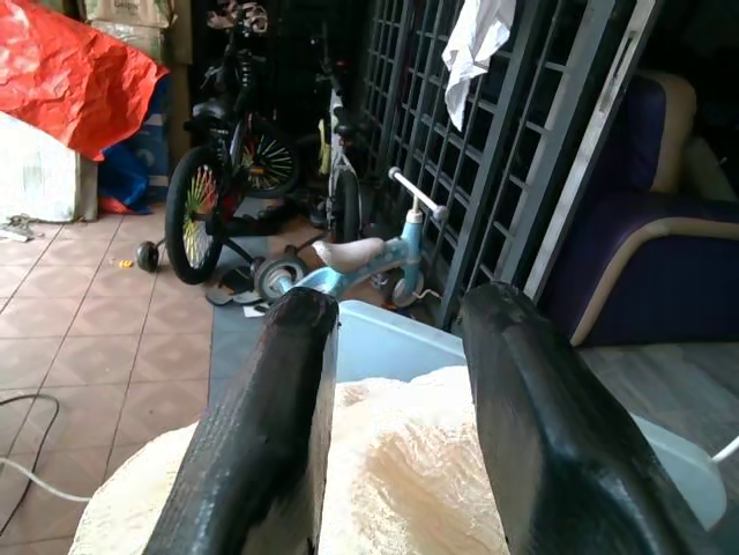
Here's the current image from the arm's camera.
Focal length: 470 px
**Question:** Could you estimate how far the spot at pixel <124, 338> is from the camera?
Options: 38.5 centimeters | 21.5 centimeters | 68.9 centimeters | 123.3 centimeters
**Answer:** 123.3 centimeters

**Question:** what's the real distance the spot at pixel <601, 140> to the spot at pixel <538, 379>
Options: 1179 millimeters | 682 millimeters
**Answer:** 1179 millimeters

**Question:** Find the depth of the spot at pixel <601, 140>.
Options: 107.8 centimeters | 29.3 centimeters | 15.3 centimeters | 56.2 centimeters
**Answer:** 107.8 centimeters

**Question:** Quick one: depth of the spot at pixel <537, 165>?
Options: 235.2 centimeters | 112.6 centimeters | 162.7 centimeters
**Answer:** 112.6 centimeters

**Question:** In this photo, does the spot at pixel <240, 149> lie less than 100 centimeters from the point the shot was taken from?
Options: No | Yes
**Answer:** No

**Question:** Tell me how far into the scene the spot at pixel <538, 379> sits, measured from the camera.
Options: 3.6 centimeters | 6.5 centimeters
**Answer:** 6.5 centimeters

